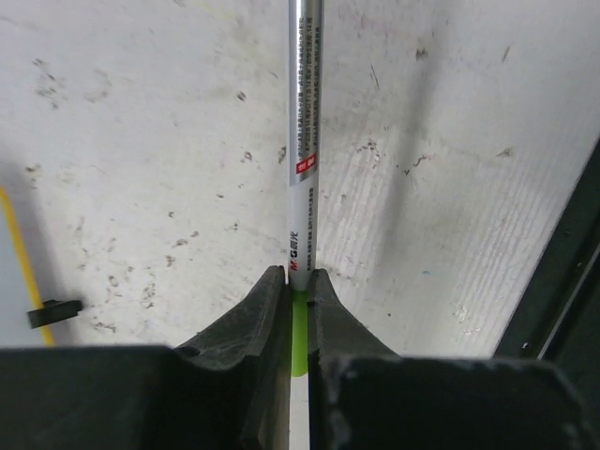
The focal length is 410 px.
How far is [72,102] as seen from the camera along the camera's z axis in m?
0.30

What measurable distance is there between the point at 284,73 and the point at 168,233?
0.13 meters

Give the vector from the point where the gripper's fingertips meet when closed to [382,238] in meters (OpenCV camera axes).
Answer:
(0.049, -0.011, 0.087)

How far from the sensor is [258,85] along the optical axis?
0.815 feet

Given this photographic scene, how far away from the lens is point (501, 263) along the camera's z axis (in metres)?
0.22

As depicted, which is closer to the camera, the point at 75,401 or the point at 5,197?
the point at 75,401

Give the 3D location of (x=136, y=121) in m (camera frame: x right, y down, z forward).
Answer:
(-0.112, -0.071, 0.282)

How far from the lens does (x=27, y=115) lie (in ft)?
1.03

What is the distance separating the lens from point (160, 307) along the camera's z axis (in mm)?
298

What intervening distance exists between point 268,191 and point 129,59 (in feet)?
0.43

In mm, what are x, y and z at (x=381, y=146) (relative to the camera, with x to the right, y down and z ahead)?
(46, -44, 229)

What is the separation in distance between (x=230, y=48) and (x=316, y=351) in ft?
0.73

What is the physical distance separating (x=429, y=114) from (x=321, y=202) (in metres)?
0.08

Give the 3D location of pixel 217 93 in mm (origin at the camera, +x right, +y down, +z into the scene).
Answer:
(-51, -83, 258)

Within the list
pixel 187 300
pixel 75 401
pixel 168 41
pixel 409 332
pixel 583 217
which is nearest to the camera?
pixel 75 401

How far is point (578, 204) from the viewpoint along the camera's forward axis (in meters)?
0.20

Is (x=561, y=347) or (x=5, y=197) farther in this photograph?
(x=5, y=197)

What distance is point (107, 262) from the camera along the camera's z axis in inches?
12.15

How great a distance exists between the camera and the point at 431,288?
0.23 metres

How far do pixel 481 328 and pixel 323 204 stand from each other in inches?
4.54

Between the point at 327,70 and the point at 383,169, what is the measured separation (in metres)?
0.07

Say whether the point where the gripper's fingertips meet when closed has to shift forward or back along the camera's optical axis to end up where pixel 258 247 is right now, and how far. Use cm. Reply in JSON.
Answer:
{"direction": "forward", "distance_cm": 11.5}

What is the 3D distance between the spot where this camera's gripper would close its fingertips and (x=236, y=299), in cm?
13.7

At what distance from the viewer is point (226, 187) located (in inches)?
10.47

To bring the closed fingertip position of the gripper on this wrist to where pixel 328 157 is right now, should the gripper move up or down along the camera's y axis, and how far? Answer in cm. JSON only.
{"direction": "up", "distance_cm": 5.9}

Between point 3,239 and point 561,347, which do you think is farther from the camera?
point 3,239

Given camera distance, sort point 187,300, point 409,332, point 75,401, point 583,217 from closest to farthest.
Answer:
point 75,401
point 583,217
point 409,332
point 187,300
